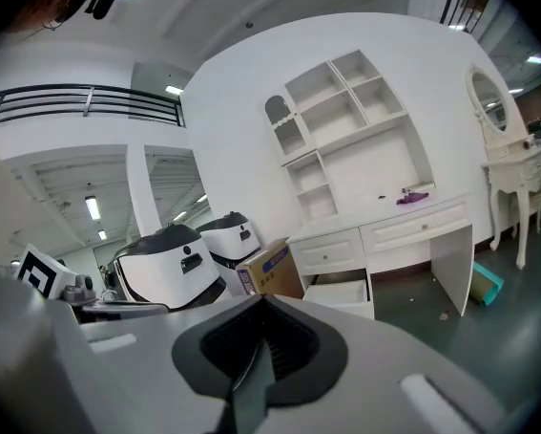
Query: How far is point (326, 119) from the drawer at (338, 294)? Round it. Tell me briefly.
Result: The direct distance between point (326, 119) and the drawer at (338, 294) works out to 134 centimetres.
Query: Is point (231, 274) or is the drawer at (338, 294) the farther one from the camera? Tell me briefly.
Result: Between point (231, 274) and the drawer at (338, 294), the more distant from the lens is point (231, 274).
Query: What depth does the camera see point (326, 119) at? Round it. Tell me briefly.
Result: Relative to the camera, point (326, 119) sits at a depth of 107 centimetres.
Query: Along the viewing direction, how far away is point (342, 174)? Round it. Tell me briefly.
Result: Point (342, 174) has a depth from the camera of 112 centimetres.
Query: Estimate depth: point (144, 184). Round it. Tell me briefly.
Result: The distance from the camera to point (144, 184) is 131 centimetres.
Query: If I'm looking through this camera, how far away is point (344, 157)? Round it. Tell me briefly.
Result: From where the picture was taken, point (344, 157) is about 108 centimetres away.
